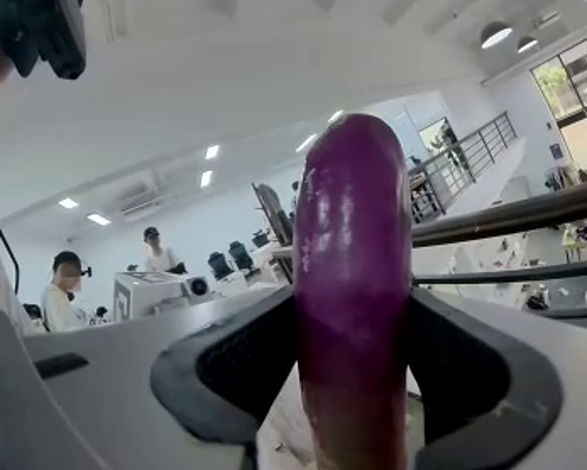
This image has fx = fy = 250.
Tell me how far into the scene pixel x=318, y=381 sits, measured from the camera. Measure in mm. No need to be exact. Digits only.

96

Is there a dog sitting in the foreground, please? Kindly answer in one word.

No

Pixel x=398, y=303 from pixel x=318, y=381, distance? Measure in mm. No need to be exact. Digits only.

43

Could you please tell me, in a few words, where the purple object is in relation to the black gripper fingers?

Between the gripper fingers

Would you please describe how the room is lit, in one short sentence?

The room is brightly lit, with ceiling lights on and daylight coming through a window.

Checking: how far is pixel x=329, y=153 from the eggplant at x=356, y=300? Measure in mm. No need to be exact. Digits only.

53

